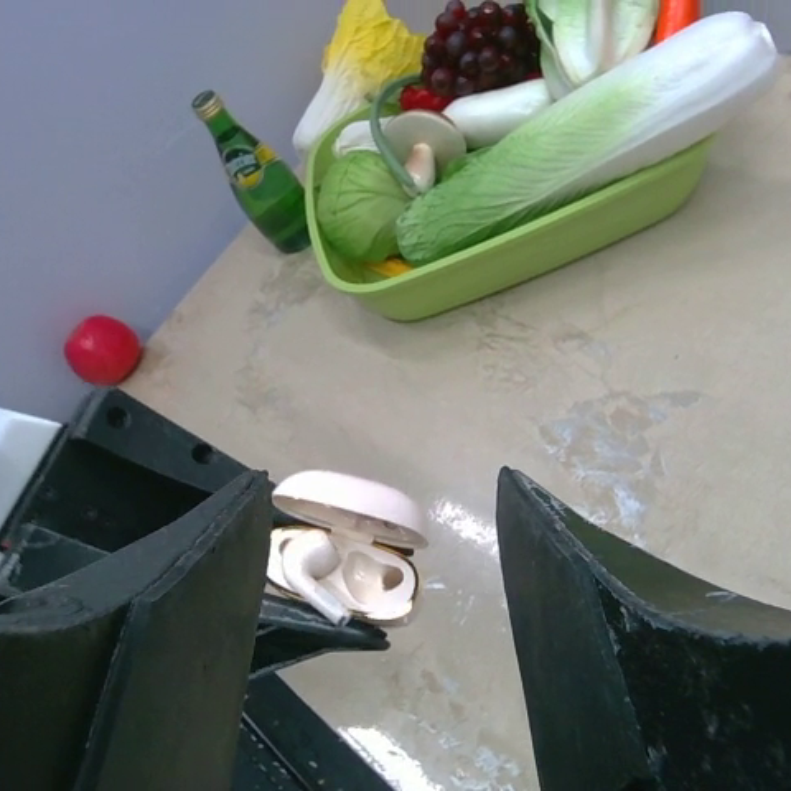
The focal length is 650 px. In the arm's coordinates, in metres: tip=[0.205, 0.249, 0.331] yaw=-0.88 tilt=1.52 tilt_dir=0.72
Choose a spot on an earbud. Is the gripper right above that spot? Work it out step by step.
Earbud: pixel (310, 556)
Spot straight below the gripper: (601, 725)
Error right in the image ≈ -0.043 m
Error up in the image ≈ 0.006 m
Image right, in the arm's axes = (cos(yaw), sin(yaw)) = (cos(-0.88), sin(-0.88)) = (0.637, -0.771)
Image up, in the arm's axes = (-sin(yaw), cos(yaw)) = (0.771, 0.637)
Move = error right × image right + error up × image up = -0.043 × (0.637, -0.771) + 0.006 × (0.771, 0.637) = (-0.023, 0.037) m
Target = tip + move = (0.205, 0.249) + (-0.023, 0.037) = (0.182, 0.286) m
Length of the move = √((-0.023)² + 0.037²) = 0.044 m
Lined up (within 0.02 m)? 0.044 ≥ 0.02, so no
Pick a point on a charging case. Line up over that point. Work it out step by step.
Charging case: pixel (371, 523)
Spot straight below the gripper: (601, 725)
Error right in the image ≈ -0.022 m
Error up in the image ≈ 0.013 m
Image right, in the arm's axes = (cos(yaw), sin(yaw)) = (cos(-0.88), sin(-0.88)) = (0.637, -0.771)
Image up, in the arm's axes = (-sin(yaw), cos(yaw)) = (0.771, 0.637)
Move = error right × image right + error up × image up = -0.022 × (0.637, -0.771) + 0.013 × (0.771, 0.637) = (-0.004, 0.025) m
Target = tip + move = (0.205, 0.249) + (-0.004, 0.025) = (0.201, 0.274) m
Length of the move = √((-0.004)² + 0.025²) = 0.025 m
Already lined up (within 0.02 m)? 0.025 ≥ 0.02, so no
